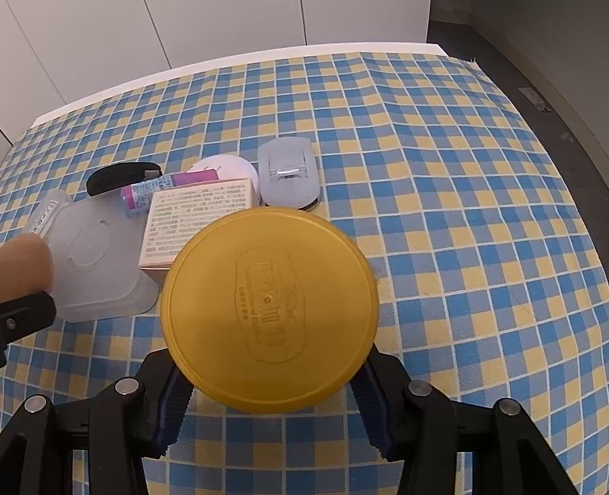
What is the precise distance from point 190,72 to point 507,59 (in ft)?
5.05

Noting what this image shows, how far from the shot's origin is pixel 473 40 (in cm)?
120.3

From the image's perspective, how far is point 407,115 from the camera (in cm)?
24.5

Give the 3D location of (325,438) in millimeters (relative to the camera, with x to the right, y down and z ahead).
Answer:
(12, 94, 139)

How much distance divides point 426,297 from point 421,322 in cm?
1.5

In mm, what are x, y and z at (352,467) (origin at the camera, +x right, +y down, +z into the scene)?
(27, 107, 130)

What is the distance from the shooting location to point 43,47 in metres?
0.67

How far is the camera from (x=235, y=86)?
282 mm

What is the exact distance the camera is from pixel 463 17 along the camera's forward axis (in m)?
1.28

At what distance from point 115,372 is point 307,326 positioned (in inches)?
5.71

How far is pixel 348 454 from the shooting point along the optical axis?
0.13 m

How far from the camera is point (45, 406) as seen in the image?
5.3 centimetres

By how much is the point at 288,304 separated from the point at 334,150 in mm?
171

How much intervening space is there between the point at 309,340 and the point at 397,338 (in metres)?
0.10

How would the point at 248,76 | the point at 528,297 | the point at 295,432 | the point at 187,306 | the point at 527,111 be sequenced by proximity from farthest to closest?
the point at 527,111
the point at 248,76
the point at 528,297
the point at 295,432
the point at 187,306

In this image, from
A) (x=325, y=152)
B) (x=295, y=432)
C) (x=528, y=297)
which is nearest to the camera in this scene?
(x=295, y=432)

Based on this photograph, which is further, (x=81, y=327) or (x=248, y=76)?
(x=248, y=76)

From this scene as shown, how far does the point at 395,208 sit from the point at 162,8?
3.265 ft

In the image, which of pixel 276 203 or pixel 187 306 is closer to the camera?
pixel 187 306

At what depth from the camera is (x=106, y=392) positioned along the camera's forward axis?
66mm

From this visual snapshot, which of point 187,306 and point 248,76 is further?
point 248,76

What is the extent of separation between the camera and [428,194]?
204mm

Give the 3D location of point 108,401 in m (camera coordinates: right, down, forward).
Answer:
(-0.048, 0.039, 0.063)
